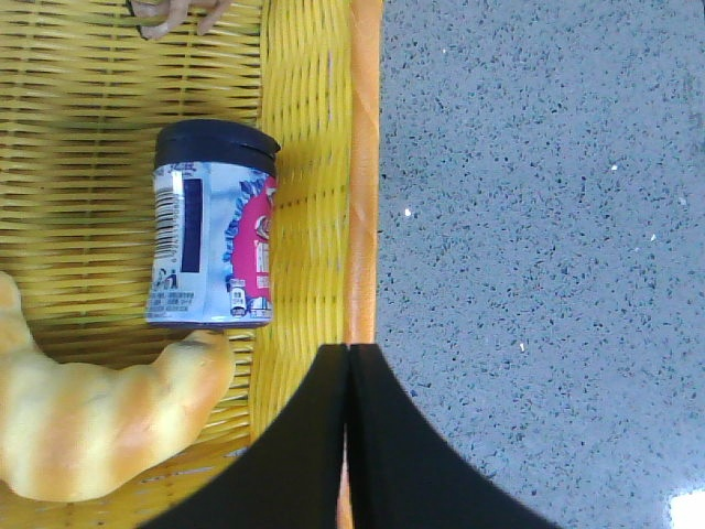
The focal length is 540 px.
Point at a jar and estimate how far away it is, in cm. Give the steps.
Position in the image: (212, 236)
Edge pixels: (208, 327), (218, 120)
Apparent span = √((218 − 208)² + (327 − 120)²) = 207 px
Real span ≈ 7.9 cm
Distance from the camera = focal length × real span ÷ apparent span = 540 × 7.9 ÷ 207 = 20.6 cm
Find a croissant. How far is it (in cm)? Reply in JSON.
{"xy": [100, 413], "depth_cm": 19.6}
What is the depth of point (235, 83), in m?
0.26
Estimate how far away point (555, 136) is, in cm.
30.1
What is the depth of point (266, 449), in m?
0.07
